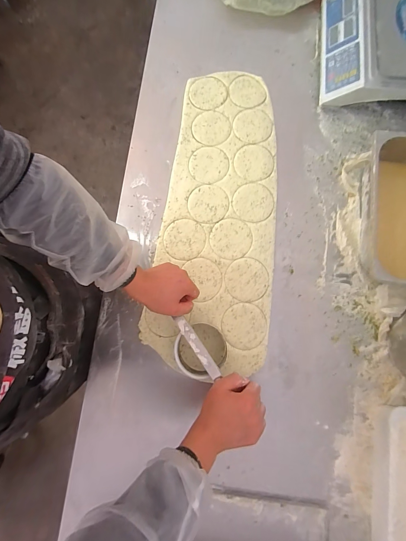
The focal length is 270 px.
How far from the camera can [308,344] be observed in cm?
60.7

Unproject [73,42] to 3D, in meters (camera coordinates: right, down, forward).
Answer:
(-0.805, -1.432, 1.574)

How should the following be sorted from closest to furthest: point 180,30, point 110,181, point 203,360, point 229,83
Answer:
point 203,360
point 229,83
point 180,30
point 110,181

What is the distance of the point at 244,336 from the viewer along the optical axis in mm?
605

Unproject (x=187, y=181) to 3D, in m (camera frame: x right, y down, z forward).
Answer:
(-0.037, -0.223, 0.647)

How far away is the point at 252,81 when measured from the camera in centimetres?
66.7

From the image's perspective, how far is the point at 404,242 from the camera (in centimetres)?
62.3

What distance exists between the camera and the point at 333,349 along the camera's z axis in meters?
0.604

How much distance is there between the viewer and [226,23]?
2.343ft

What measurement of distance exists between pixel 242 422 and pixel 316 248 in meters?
0.391

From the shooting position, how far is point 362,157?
0.636 meters

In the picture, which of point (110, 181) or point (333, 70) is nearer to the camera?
point (333, 70)

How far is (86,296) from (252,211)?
45.0 cm

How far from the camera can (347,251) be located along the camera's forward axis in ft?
2.036

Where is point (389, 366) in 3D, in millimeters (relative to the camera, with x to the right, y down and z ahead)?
(397, 199, 595)

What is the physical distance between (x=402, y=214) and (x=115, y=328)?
28.05 inches

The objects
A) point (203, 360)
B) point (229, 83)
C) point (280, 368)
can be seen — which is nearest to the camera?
point (203, 360)

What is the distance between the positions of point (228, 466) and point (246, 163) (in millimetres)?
662

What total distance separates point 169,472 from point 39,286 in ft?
1.105

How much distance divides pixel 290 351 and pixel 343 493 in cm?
28.0

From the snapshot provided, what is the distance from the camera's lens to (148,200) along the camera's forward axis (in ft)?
2.163

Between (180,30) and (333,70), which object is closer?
(333,70)

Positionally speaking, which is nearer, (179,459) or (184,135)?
(179,459)
